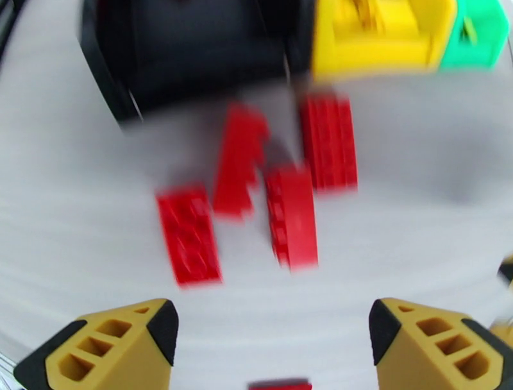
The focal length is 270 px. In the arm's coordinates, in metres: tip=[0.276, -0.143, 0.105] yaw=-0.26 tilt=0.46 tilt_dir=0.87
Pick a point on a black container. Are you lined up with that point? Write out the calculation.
Black container: at (156, 53)
Where the gripper would land: (238, 248)
Error right in the picture ≈ -0.062 m
Error up in the picture ≈ 0.141 m
Picture right, in the arm's axes = (cos(yaw), sin(yaw)) = (cos(-0.26), sin(-0.26)) = (0.966, -0.257)
Picture up, in the arm's axes = (-sin(yaw), cos(yaw)) = (0.257, 0.966)
Move = error right × picture right + error up × picture up = -0.062 × (0.966, -0.257) + 0.141 × (0.257, 0.966) = (-0.024, 0.152) m
Goal = tip + move = (0.276, -0.143) + (-0.024, 0.152) = (0.252, 0.009) m
Length of the move = √((-0.024)² + 0.152²) = 0.154 m
Lined up (within 0.02 m)? 0.154 ≥ 0.02, so no
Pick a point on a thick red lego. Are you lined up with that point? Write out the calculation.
Thick red lego: at (184, 209)
Where the gripper would land: (238, 248)
Error right in the picture ≈ -0.035 m
Error up in the picture ≈ 0.032 m
Picture right, in the arm's axes = (cos(yaw), sin(yaw)) = (cos(-0.26), sin(-0.26)) = (0.966, -0.257)
Picture up, in the arm's axes = (-sin(yaw), cos(yaw)) = (0.257, 0.966)
Move = error right × picture right + error up × picture up = -0.035 × (0.966, -0.257) + 0.032 × (0.257, 0.966) = (-0.026, 0.040) m
Goal = tip + move = (0.276, -0.143) + (-0.026, 0.040) = (0.250, -0.103) m
Length of the move = √((-0.026)² + 0.040²) = 0.048 m
Lined up (within 0.02 m)? 0.048 ≥ 0.02, so no
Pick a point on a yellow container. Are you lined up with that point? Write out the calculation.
Yellow container: at (360, 35)
Where the gripper would land: (238, 248)
Error right in the picture ≈ 0.069 m
Error up in the picture ≈ 0.142 m
Picture right, in the arm's axes = (cos(yaw), sin(yaw)) = (cos(-0.26), sin(-0.26)) = (0.966, -0.257)
Picture up, in the arm's axes = (-sin(yaw), cos(yaw)) = (0.257, 0.966)
Move = error right × picture right + error up × picture up = 0.069 × (0.966, -0.257) + 0.142 × (0.257, 0.966) = (0.103, 0.119) m
Goal = tip + move = (0.276, -0.143) + (0.103, 0.119) = (0.379, -0.024) m
Length of the move = √(0.103² + 0.119²) = 0.157 m
Lined up (within 0.02 m)? 0.157 ≥ 0.02, so no
